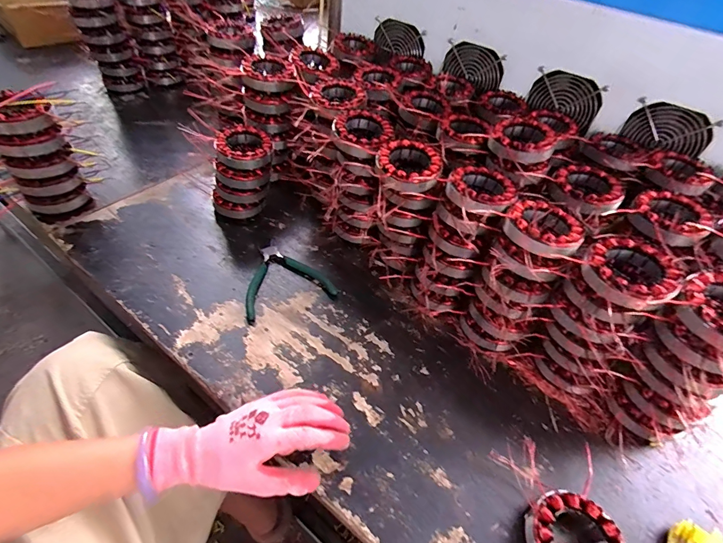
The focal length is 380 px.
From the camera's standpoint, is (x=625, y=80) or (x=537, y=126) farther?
(x=625, y=80)

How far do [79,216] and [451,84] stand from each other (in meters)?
0.682

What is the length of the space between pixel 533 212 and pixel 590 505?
323 millimetres

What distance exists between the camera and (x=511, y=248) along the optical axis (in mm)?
454

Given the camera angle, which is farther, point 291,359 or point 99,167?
point 99,167

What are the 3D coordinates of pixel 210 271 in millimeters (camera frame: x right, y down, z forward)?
(-231, 1, 582)

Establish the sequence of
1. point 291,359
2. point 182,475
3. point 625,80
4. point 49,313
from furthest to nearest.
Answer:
point 49,313 > point 625,80 > point 291,359 > point 182,475

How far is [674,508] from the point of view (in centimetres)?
41.7

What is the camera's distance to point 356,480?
0.403m

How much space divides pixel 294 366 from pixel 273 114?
42.9 cm

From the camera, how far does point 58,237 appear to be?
1.943 feet

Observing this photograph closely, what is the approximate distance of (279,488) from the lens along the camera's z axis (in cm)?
35.6

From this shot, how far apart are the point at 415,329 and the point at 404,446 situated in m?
0.164

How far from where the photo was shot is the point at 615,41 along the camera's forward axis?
0.584 meters

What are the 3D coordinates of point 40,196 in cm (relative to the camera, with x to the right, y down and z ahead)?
(-49.6, -11.6, 58.7)

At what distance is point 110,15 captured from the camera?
85.8cm

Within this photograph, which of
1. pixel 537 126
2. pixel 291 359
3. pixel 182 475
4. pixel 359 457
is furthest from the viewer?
pixel 537 126

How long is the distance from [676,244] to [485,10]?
1.541 feet

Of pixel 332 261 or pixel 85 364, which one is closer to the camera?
pixel 85 364

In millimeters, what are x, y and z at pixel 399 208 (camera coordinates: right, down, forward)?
(51, -84, 516)

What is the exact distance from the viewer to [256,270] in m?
0.587

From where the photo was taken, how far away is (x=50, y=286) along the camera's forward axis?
1.187 meters

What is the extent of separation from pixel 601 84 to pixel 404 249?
1.366ft
